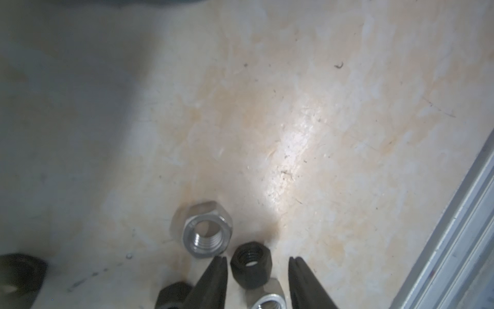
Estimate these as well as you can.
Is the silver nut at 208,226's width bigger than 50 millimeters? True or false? False.
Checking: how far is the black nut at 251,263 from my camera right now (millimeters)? 97 millimeters.
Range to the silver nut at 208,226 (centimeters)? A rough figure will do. 9 centimeters.
